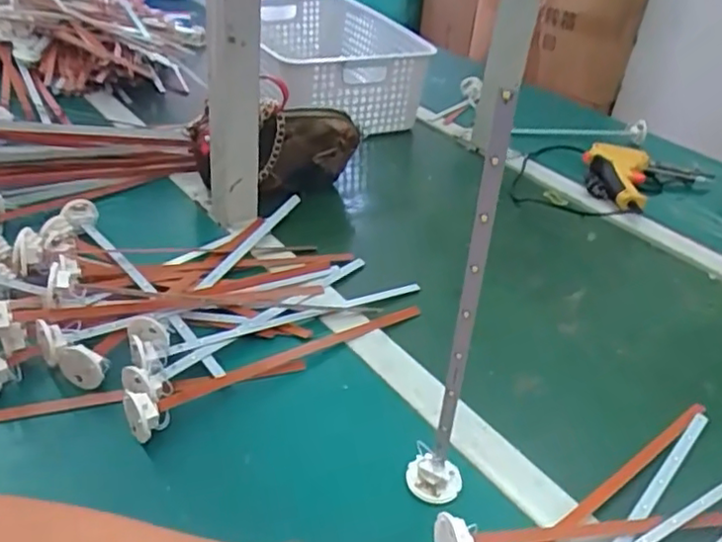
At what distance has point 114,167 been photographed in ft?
2.48

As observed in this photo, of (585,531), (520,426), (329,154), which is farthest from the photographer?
(329,154)

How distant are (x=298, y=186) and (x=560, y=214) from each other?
324mm

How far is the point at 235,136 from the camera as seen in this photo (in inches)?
27.84

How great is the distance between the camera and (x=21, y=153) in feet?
2.37

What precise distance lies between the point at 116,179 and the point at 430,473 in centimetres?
51.2

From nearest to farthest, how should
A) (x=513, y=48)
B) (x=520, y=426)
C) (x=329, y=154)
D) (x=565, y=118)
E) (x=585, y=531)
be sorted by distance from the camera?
1. (x=585, y=531)
2. (x=520, y=426)
3. (x=329, y=154)
4. (x=513, y=48)
5. (x=565, y=118)

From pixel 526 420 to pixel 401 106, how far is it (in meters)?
0.55

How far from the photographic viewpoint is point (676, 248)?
30.76 inches

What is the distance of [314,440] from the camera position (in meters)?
0.50

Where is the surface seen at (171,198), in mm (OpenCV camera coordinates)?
(-221, -85, 755)

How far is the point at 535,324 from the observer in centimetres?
63.7

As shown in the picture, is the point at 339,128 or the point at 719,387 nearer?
the point at 719,387

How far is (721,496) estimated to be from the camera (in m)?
0.47

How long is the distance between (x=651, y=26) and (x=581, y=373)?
157.1 centimetres

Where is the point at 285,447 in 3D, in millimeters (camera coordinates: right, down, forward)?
(-58, 136, 498)

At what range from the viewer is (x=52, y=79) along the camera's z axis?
0.93 metres

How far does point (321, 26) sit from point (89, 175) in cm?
57.1

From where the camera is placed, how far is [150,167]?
779 millimetres

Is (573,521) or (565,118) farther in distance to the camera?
(565,118)

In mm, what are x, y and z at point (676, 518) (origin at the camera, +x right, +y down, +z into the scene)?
(218, 172, 449)

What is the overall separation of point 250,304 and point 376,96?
45.7cm

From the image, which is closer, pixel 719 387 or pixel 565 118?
pixel 719 387
